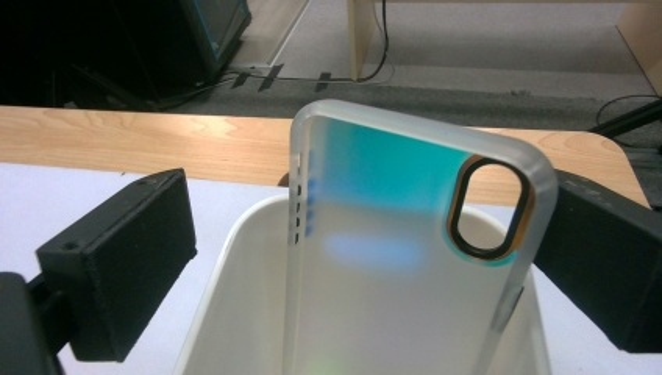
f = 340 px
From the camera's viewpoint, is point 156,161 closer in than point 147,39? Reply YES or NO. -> YES
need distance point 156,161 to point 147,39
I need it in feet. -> about 4.0 feet
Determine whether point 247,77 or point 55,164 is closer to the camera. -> point 55,164
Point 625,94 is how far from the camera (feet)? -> about 4.2 feet
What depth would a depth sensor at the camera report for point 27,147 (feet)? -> about 1.2 feet
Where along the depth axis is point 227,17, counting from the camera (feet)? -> about 5.1 feet
